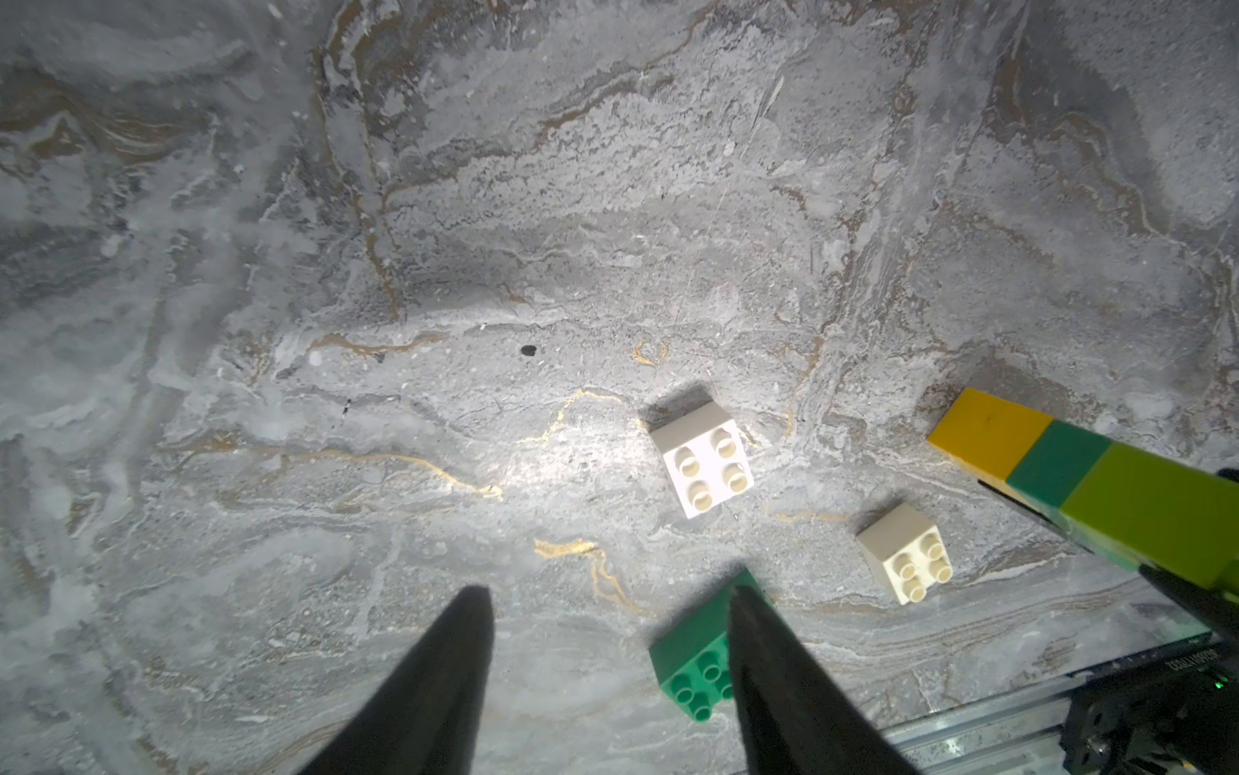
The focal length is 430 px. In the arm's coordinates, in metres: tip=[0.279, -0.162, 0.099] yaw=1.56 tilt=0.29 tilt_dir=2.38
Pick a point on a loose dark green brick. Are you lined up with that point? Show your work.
Loose dark green brick: at (692, 663)
Going straight down, the gripper lands at: (566, 439)
Offset right in the picture ≈ 0.054 m
Offset up in the picture ≈ -0.104 m
Picture right, in the arm's axes = (cos(yaw), sin(yaw)) = (cos(1.56), sin(1.56)) = (0.011, 1.000)
Picture up, in the arm's axes = (-sin(yaw), cos(yaw)) = (-1.000, 0.011)
Move = offset right · picture right + offset up · picture up = 0.054 · (0.011, 1.000) + (-0.104) · (-1.000, 0.011) = (0.105, 0.053) m
Goal = tip + move = (0.279, -0.162) + (0.105, 0.053) = (0.384, -0.109) m
Length of the move = √(0.105² + 0.053²) = 0.118 m
Lined up (within 0.02 m)? 0.118 ≥ 0.02, so no
